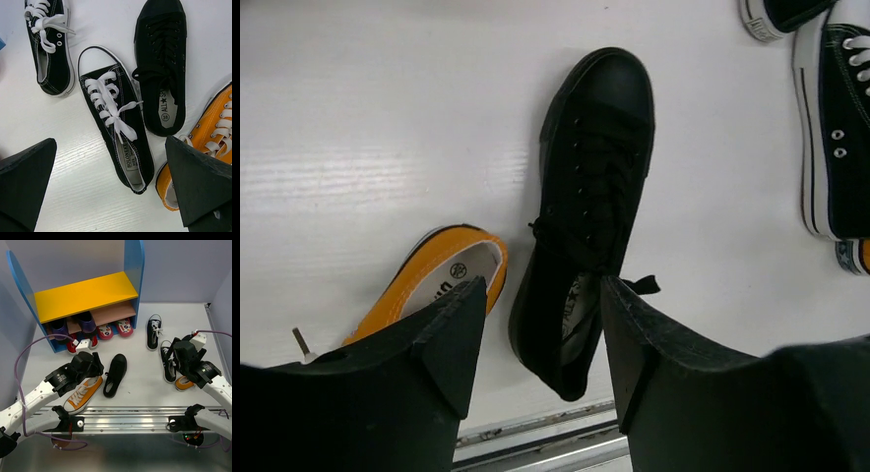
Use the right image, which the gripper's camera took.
the all-black shoe seen at (589, 197)_width (cm) ... 6.5
the all-black shoe seen at (589, 197) end-to-end length (cm) ... 24.0
Euclidean the all-black shoe seen at (589, 197)–the orange sneaker seen at (443, 276) (cm) ... 11.3
